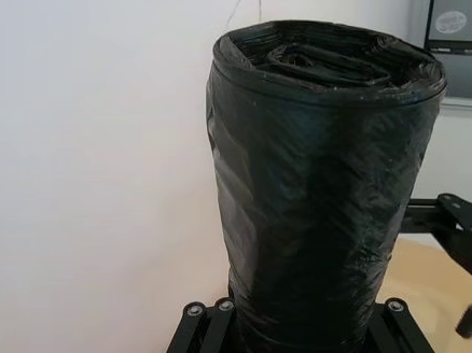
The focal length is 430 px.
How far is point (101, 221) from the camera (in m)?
0.322
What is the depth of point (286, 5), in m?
0.486
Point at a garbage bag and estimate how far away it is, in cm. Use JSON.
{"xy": [321, 110], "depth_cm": 7.2}
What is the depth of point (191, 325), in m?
0.142
